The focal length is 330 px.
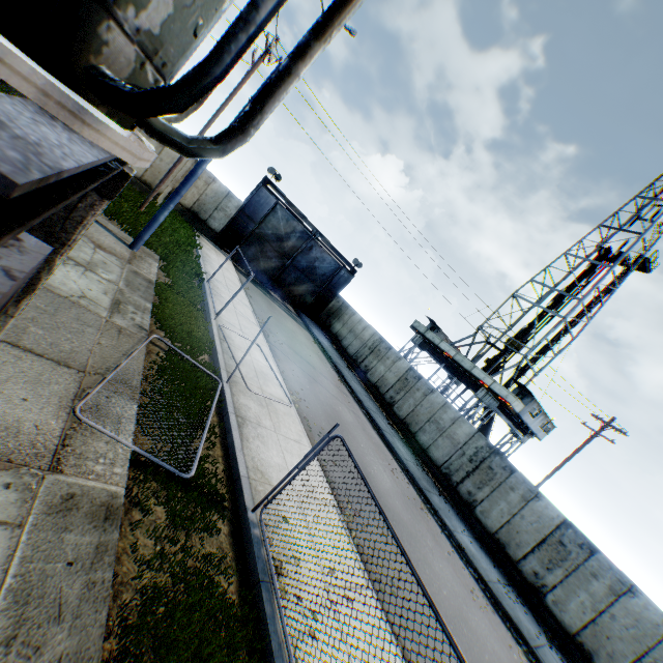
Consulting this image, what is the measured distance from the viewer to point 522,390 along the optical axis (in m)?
25.2

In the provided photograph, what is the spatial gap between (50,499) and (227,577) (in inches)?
97.6

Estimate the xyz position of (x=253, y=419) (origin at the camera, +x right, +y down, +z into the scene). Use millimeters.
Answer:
(-1980, 2216, 8391)

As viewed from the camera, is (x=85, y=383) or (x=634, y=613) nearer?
(x=85, y=383)

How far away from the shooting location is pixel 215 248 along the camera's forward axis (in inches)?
920

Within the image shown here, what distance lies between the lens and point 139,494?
471 centimetres

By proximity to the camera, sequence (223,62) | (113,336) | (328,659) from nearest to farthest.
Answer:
1. (223,62)
2. (328,659)
3. (113,336)

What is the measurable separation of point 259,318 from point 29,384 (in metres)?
13.2

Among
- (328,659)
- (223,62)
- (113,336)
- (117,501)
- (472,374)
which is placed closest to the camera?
(223,62)

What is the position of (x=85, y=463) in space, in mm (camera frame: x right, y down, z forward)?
(-3183, 1709, 4289)

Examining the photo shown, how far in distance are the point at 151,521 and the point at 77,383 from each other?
2.43 m

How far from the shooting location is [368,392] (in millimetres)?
22969

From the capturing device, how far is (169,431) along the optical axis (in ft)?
19.3

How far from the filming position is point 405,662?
5.99 meters

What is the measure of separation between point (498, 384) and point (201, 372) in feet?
81.0

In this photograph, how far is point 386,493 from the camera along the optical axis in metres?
11.6

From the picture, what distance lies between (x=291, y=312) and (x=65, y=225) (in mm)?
24849

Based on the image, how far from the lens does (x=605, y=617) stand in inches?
448

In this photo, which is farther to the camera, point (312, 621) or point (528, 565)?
point (528, 565)

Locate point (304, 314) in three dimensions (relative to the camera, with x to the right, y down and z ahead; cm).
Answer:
(-248, -154, 2991)

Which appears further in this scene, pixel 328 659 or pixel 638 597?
pixel 638 597

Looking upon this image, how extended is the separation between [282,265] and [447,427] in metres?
17.3

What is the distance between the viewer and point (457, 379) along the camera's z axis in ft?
129
